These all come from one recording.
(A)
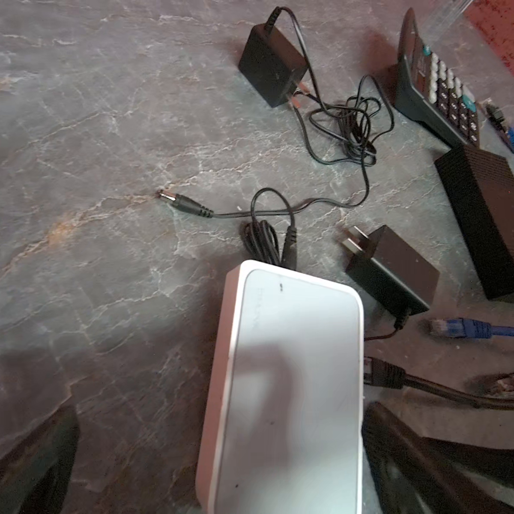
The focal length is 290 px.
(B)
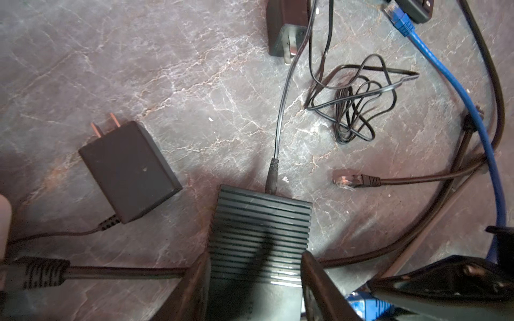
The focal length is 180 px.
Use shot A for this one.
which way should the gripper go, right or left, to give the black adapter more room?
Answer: left
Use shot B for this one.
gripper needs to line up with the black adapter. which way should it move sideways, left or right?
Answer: left
